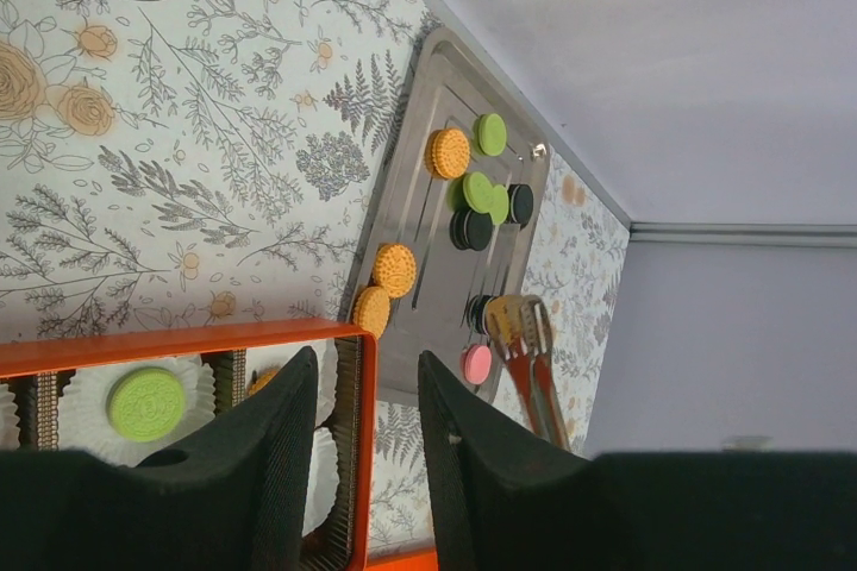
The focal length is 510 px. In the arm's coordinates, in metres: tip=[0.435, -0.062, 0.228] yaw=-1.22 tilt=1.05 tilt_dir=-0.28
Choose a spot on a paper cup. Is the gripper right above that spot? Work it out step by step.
Paper cup: at (88, 433)
Going straight down, the gripper lands at: (108, 297)
Gap right in the picture ≈ -0.016 m
Gap up in the picture ≈ -0.077 m
Picture right, in the arm's axes = (cos(yaw), sin(yaw)) = (cos(-1.22), sin(-1.22)) = (0.344, -0.939)
Picture up, in the arm's axes = (-sin(yaw), cos(yaw)) = (0.939, 0.344)
Move = gap right × picture right + gap up × picture up = -0.016 × (0.344, -0.939) + (-0.077) × (0.939, 0.344) = (-0.078, -0.011) m
Goal = tip + move = (0.435, -0.062) + (-0.078, -0.011) = (0.357, -0.073) m
Distance to move = √((-0.078)² + (-0.011)²) = 0.079 m
Lined up (within 0.02 m)? 0.079 ≥ 0.02, so no
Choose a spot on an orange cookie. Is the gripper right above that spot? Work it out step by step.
Orange cookie: at (396, 261)
Going straight down, the gripper lands at: (108, 297)
Gap right in the picture ≈ 0.237 m
Gap up in the picture ≈ 0.017 m
Picture right, in the arm's axes = (cos(yaw), sin(yaw)) = (cos(-1.22), sin(-1.22)) = (0.344, -0.939)
Picture up, in the arm's axes = (-sin(yaw), cos(yaw)) = (0.939, 0.344)
Move = gap right × picture right + gap up × picture up = 0.237 × (0.344, -0.939) + 0.017 × (0.939, 0.344) = (0.097, -0.217) m
Goal = tip + move = (0.435, -0.062) + (0.097, -0.217) = (0.532, -0.279) m
Distance to move = √(0.097² + (-0.217)²) = 0.238 m
Lined up (within 0.02 m)? 0.238 ≥ 0.02, so no
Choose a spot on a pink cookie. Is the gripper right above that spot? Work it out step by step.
Pink cookie: at (476, 359)
Going straight down, the gripper lands at: (108, 297)
Gap right in the picture ≈ 0.376 m
Gap up in the picture ≈ -0.097 m
Picture right, in the arm's axes = (cos(yaw), sin(yaw)) = (cos(-1.22), sin(-1.22)) = (0.344, -0.939)
Picture up, in the arm's axes = (-sin(yaw), cos(yaw)) = (0.939, 0.344)
Move = gap right × picture right + gap up × picture up = 0.376 × (0.344, -0.939) + (-0.097) × (0.939, 0.344) = (0.038, -0.386) m
Goal = tip + move = (0.435, -0.062) + (0.038, -0.386) = (0.473, -0.448) m
Distance to move = √(0.038² + (-0.386)²) = 0.388 m
Lined up (within 0.02 m)? 0.388 ≥ 0.02, so no
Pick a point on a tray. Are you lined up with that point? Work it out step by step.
Tray: at (456, 92)
Going straight down, the gripper lands at: (108, 297)
Gap right in the picture ≈ 0.328 m
Gap up in the picture ≈ 0.183 m
Picture right, in the arm's axes = (cos(yaw), sin(yaw)) = (cos(-1.22), sin(-1.22)) = (0.344, -0.939)
Picture up, in the arm's axes = (-sin(yaw), cos(yaw)) = (0.939, 0.344)
Move = gap right × picture right + gap up × picture up = 0.328 × (0.344, -0.939) + 0.183 × (0.939, 0.344) = (0.285, -0.245) m
Goal = tip + move = (0.435, -0.062) + (0.285, -0.245) = (0.720, -0.307) m
Distance to move = √(0.285² + (-0.245)²) = 0.376 m
Lined up (within 0.02 m)? 0.376 ≥ 0.02, so no
